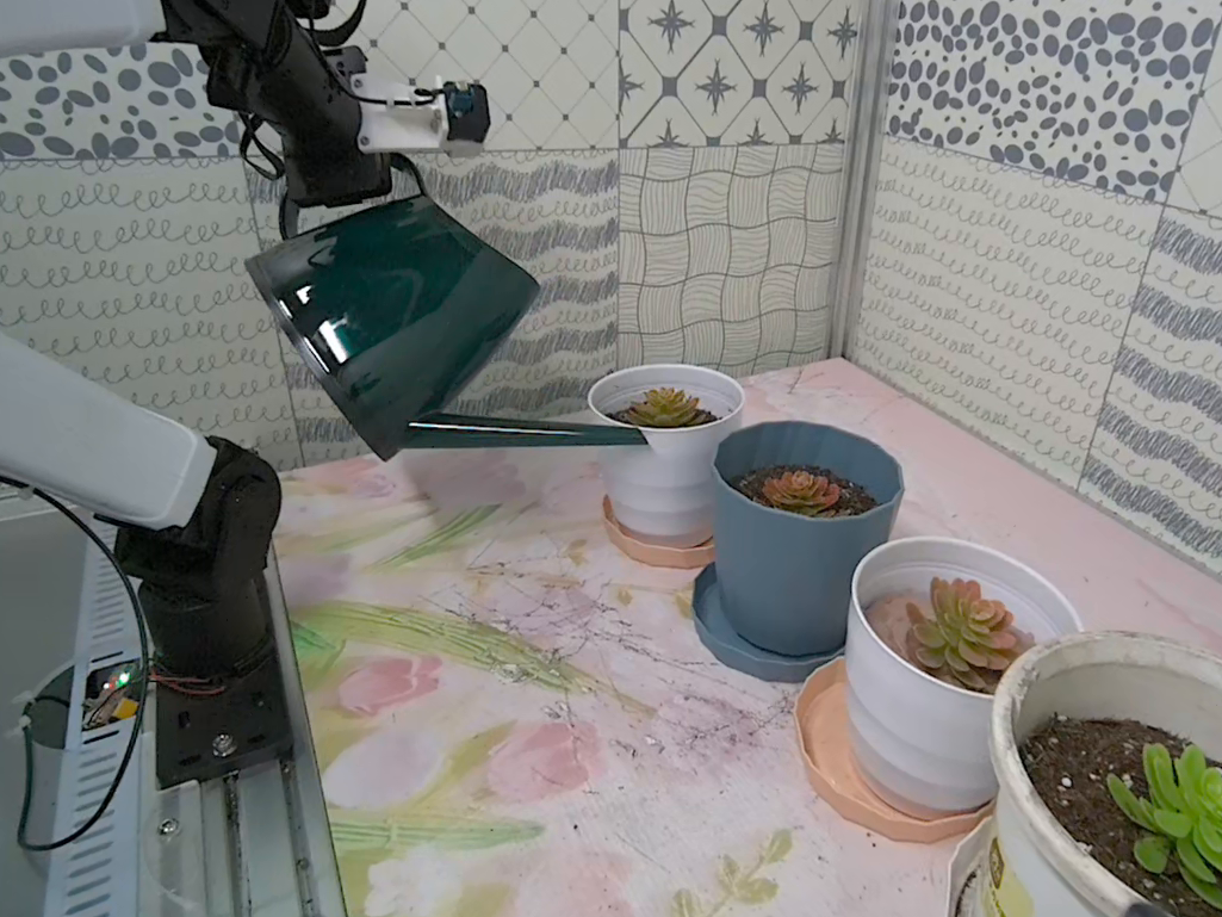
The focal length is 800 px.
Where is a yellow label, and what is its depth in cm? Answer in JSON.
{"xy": [1009, 900], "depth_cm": 35.4}
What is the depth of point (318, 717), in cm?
51.8
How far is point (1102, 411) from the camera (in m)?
0.808
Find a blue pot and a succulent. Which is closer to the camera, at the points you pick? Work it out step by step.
Blue pot: pixel (786, 557), depth ≈ 52.9 cm
Succulent: pixel (1208, 830), depth ≈ 32.5 cm
Depths: 32.5 < 52.9
Closer: succulent
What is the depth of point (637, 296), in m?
0.944
